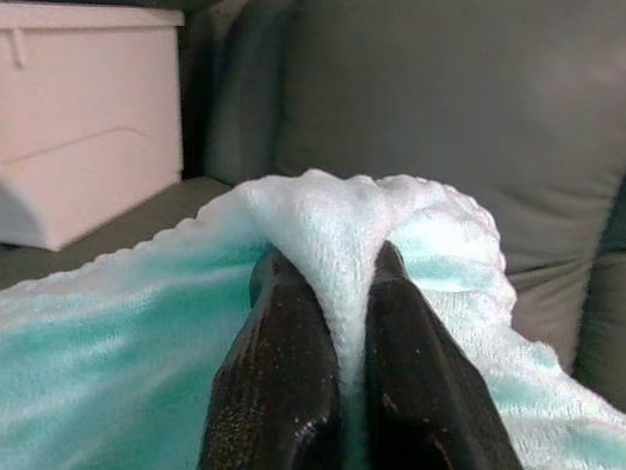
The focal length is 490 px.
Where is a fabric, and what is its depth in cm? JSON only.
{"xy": [453, 115], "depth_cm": 65.6}
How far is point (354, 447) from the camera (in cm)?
6.5
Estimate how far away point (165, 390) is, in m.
0.098
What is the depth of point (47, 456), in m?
0.095
